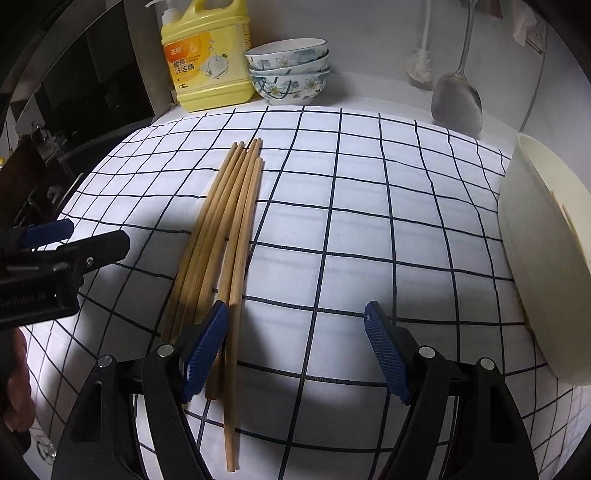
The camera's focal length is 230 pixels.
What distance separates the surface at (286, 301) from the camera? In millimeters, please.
129 mm
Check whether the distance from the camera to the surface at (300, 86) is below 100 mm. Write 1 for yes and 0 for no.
0
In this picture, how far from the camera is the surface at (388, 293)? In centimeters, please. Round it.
13 cm
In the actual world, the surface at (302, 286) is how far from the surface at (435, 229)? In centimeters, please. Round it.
11 cm
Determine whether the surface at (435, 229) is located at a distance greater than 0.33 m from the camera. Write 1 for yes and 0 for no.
0
